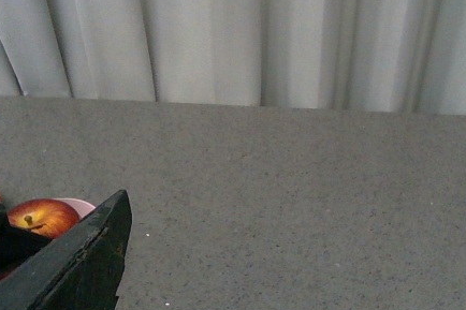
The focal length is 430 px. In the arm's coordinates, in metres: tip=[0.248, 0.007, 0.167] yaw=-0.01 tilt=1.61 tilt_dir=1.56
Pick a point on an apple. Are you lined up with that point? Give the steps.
Apple: at (43, 218)
Going straight down, the gripper lands: below the image
Error right in the image: about -0.222 m
Error up in the image: about 0.234 m
Image right, in the arm's axes = (cos(yaw), sin(yaw)) = (cos(-0.01), sin(-0.01)) = (1.000, -0.010)
Image up, in the arm's axes = (-sin(yaw), cos(yaw)) = (0.010, 1.000)
Move = error right * image right + error up * image up = -0.222 * (1.000, -0.010) + 0.234 * (0.010, 1.000) = (-0.220, 0.236) m
Goal = tip + move = (0.248, 0.007) + (-0.220, 0.236) = (0.028, 0.243) m
Length of the move = sqrt((-0.220)^2 + 0.236^2) = 0.323 m
Lined up (within 0.02 m)? 0.323 >= 0.02, so no
